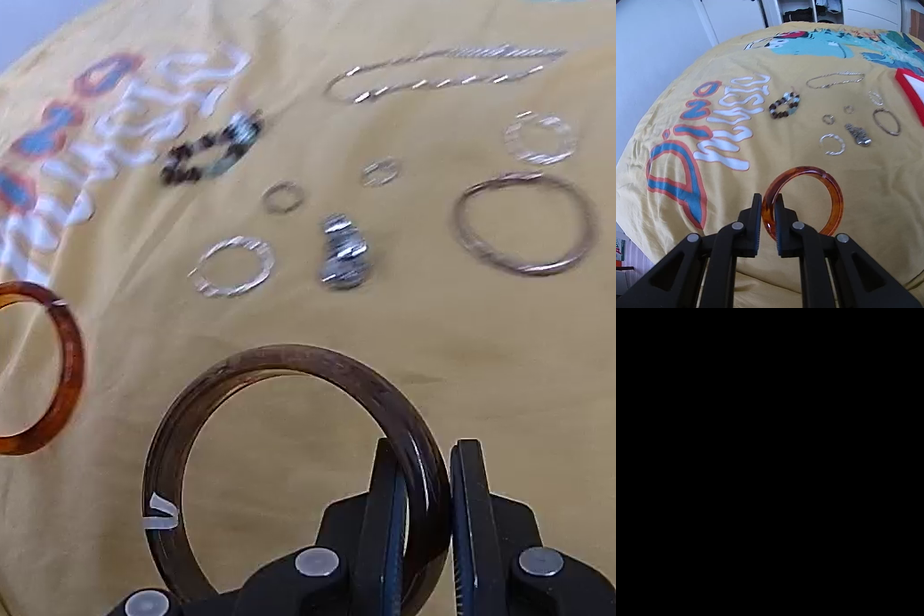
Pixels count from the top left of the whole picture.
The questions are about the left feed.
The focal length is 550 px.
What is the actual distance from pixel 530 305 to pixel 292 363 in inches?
5.61

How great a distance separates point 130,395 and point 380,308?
0.12m

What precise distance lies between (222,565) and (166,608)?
135 millimetres

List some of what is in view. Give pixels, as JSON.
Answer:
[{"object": "dark brown bangle", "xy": [202, 412]}]

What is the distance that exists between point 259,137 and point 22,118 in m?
0.36

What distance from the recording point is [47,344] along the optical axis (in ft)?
0.94

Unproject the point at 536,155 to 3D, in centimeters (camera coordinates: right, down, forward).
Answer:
(12.6, -8.8, 28.3)

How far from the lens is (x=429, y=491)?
100mm

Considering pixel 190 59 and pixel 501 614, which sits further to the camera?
pixel 190 59

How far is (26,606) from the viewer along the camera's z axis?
0.20 m

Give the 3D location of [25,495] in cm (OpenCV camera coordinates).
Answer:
(-14.1, 8.7, 23.0)

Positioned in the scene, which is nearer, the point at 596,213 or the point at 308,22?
the point at 596,213

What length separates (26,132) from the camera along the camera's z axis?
50.1 centimetres

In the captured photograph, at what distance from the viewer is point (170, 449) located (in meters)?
0.13

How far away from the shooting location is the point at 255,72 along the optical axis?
429 millimetres

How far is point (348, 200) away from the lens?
29.9 centimetres

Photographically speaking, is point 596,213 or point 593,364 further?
point 596,213

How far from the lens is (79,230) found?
34.1cm
